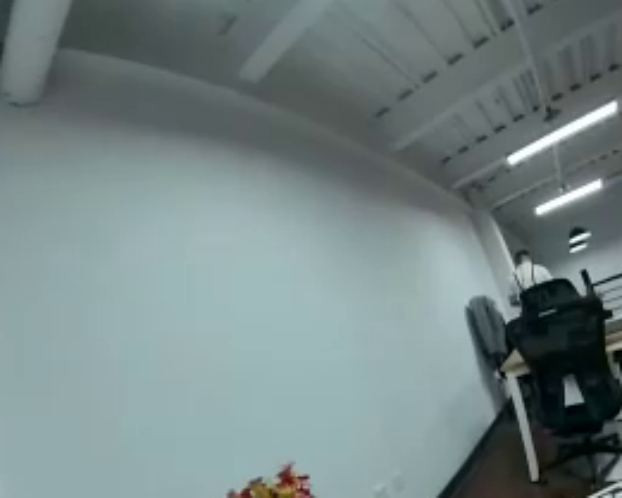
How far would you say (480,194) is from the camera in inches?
221.31

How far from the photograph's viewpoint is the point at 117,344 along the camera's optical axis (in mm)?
963

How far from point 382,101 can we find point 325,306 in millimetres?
2146

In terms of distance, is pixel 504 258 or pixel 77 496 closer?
pixel 77 496

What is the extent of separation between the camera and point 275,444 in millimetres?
1190

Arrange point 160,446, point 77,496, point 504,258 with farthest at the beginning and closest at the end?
point 504,258 > point 160,446 > point 77,496

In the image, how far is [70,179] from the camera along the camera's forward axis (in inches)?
44.63

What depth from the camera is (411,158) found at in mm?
3935

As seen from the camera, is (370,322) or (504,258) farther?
(504,258)

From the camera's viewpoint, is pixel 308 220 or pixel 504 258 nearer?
pixel 308 220

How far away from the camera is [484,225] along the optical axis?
5.312 meters

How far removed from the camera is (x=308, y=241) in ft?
6.478

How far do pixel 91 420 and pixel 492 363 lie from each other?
12.328 feet

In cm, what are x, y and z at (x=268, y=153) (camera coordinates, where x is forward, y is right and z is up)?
(211.1, -22.9, 54.0)

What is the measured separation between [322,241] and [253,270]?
2.021ft

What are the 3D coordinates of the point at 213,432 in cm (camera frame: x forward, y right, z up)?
(103.6, -31.3, -59.0)

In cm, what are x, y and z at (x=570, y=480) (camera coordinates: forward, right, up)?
(173.1, 169.0, -123.9)

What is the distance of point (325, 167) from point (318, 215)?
0.510 meters

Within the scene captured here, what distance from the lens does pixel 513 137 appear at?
4.238 m

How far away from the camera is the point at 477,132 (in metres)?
4.273

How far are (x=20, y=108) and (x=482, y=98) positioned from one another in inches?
148.90

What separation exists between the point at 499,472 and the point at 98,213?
287.0 cm

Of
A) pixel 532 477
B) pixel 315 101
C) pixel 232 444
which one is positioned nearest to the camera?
pixel 232 444
